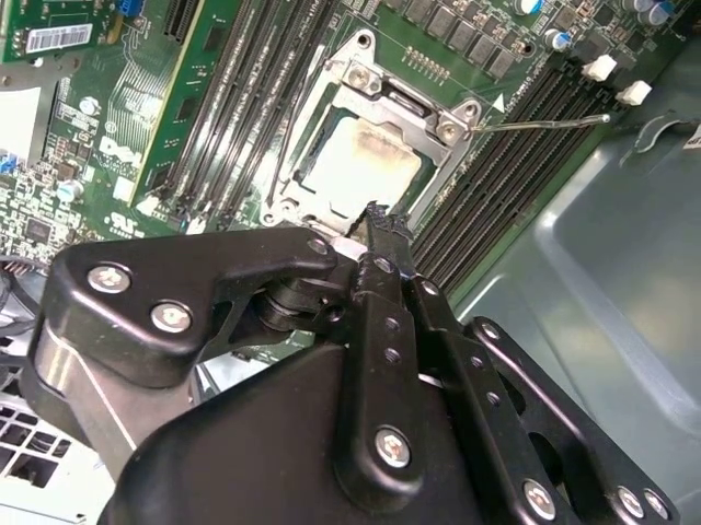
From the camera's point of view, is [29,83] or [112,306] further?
[29,83]

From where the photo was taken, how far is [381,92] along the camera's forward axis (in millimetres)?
188

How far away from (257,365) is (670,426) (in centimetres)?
23.0

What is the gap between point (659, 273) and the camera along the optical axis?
0.156 m

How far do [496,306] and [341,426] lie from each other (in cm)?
17.7

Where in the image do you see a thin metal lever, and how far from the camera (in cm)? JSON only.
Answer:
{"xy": [552, 124], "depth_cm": 19.5}

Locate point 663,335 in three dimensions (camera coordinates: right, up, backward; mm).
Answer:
(106, -25, -144)

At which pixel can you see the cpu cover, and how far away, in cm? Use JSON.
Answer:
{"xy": [405, 104], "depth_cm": 18.8}

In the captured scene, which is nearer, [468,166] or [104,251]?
[104,251]

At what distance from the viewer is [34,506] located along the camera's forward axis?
21.9 cm

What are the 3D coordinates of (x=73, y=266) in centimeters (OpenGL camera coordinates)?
(-4.3, -0.1, -6.7)

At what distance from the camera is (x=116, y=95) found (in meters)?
0.189

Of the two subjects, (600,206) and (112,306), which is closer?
(112,306)

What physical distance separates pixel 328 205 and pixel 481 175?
75mm

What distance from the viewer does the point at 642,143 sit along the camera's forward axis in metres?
0.182

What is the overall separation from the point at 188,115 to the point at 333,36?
2.70 inches

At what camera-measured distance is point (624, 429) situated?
0.139 metres

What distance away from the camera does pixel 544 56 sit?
0.597 feet

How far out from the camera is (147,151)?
0.552 ft
